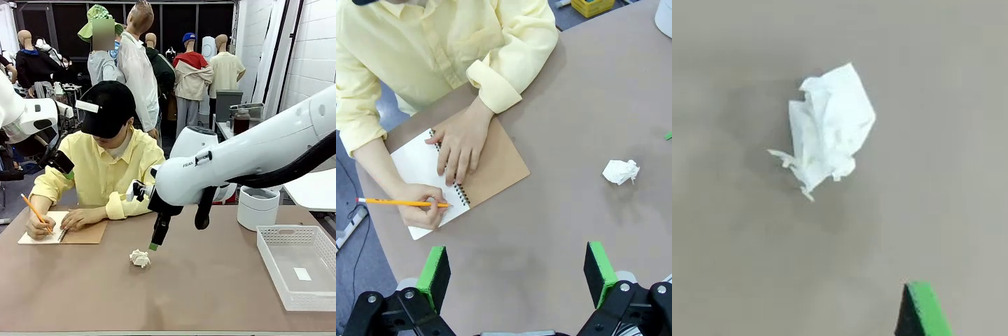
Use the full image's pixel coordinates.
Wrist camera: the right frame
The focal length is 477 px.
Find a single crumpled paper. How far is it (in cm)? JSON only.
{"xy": [826, 131], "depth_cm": 23.2}
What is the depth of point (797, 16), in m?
0.266
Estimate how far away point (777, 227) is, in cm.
27.2
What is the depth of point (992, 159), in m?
0.284
